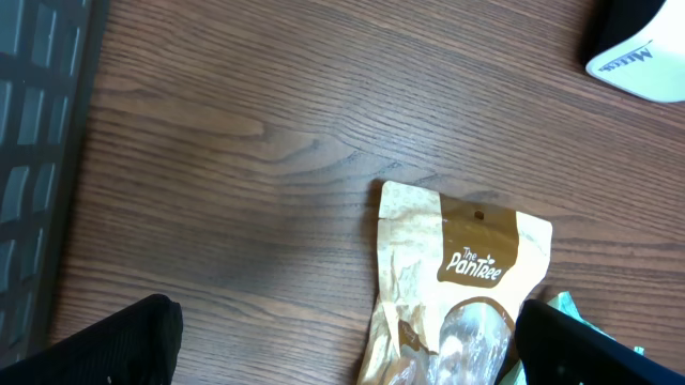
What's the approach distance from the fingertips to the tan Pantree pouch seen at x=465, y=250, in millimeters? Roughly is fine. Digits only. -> 123
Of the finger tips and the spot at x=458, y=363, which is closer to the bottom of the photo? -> the spot at x=458, y=363
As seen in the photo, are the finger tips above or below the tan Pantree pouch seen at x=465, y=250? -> below
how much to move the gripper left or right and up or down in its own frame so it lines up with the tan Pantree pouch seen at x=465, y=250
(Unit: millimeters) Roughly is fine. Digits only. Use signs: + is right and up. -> 82, -66
